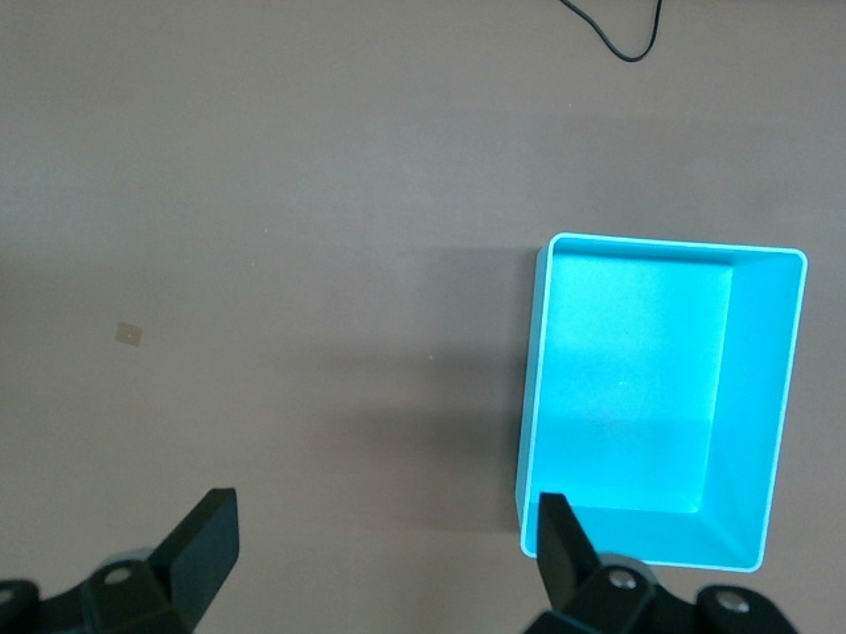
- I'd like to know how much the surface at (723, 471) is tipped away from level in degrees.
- 89°.
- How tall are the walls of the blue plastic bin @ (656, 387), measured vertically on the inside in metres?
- 0.10 m.
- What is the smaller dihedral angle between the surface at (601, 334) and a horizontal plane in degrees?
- 0°.
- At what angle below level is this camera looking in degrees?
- 85°.
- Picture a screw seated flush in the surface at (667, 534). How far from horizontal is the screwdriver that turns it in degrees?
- 3°.
